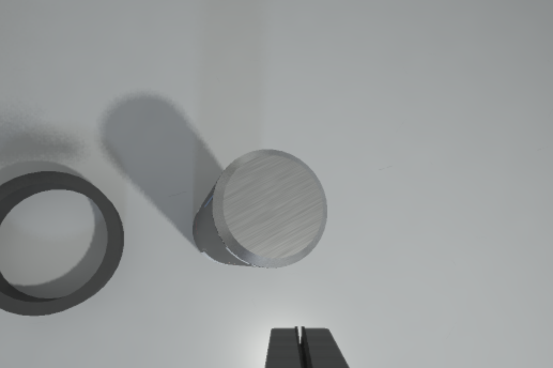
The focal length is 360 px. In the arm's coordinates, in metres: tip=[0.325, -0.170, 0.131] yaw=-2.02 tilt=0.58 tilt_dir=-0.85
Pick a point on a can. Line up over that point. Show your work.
Can: pixel (262, 212)
Going straight down, the gripper lands at: (213, 286)
Offset right in the picture ≈ 0.003 m
Offset up in the picture ≈ 0.040 m
Picture right, in the arm's axes = (cos(yaw), sin(yaw)) = (cos(-2.02), sin(-2.02)) = (-0.434, -0.901)
Picture up, in the arm's axes = (-sin(yaw), cos(yaw)) = (0.901, -0.434)
Move = offset right × picture right + offset up × picture up = 0.003 × (-0.434, -0.901) + 0.040 × (0.901, -0.434) = (0.035, -0.020) m
Target = tip + move = (0.325, -0.170) + (0.035, -0.020) = (0.360, -0.190) m
Length of the move = √(0.035² + (-0.020)²) = 0.040 m
Lined up to begin with (within 0.02 m)? 0.040 ≥ 0.02, so no
